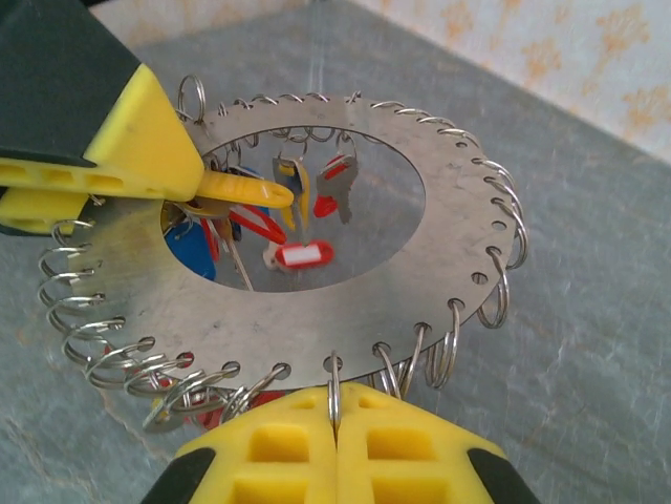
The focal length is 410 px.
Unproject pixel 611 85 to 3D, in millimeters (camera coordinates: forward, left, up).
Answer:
(493, -331, 198)

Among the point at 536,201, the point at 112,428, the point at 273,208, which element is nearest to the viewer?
the point at 273,208

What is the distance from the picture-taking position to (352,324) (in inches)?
3.98

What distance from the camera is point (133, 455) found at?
232 millimetres

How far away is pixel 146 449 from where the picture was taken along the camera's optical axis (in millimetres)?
235

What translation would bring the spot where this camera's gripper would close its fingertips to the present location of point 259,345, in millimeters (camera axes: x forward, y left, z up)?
(5, 20, 12)

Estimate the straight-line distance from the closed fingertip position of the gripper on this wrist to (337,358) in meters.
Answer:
0.010

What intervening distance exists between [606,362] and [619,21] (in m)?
0.397

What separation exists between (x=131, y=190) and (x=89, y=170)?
0.015 meters

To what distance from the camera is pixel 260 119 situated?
6.71 inches

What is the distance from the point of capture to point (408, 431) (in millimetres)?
71

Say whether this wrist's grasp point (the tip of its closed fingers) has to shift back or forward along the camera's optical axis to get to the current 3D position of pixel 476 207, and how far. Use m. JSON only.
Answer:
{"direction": "forward", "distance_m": 0.034}

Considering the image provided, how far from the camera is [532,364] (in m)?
0.292

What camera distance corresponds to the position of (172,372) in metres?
0.096

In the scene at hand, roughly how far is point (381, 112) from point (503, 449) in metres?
0.217

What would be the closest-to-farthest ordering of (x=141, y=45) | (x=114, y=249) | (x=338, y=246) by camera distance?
1. (x=114, y=249)
2. (x=338, y=246)
3. (x=141, y=45)

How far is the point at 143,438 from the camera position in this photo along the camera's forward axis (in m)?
0.238

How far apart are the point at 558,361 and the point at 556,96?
40.1cm

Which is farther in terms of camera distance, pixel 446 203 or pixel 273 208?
pixel 273 208

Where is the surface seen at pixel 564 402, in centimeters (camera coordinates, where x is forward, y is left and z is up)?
(27.6, -15.3, -10.5)

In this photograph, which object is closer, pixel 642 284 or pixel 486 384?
pixel 486 384

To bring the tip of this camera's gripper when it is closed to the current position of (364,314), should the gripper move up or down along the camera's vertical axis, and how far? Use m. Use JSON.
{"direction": "up", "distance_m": 0.019}

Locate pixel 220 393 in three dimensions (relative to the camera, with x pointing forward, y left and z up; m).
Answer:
(0.097, 0.028, -0.034)

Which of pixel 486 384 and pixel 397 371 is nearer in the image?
pixel 397 371

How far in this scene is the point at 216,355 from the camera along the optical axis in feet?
0.322

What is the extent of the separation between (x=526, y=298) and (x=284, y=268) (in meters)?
0.196

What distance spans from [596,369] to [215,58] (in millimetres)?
541
